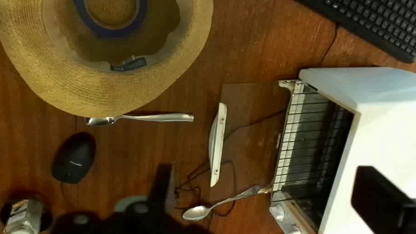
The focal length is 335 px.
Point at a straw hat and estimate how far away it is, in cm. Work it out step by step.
Pixel: (95, 89)
Edges: (3, 47), (203, 47)
Span in the image = 203 − 3 = 200 px
Real span ≈ 27.0 cm
Depth = focal length × real span / span in the image = 335 × 27.0 / 200 = 45.2 cm
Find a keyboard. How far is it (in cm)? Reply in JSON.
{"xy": [361, 7], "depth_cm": 64.9}
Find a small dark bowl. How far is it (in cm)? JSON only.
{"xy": [5, 211], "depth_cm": 61.7}
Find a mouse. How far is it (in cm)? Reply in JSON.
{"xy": [75, 158], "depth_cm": 61.3}
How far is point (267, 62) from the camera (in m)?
0.667
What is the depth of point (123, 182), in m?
0.707
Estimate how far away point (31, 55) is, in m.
0.421
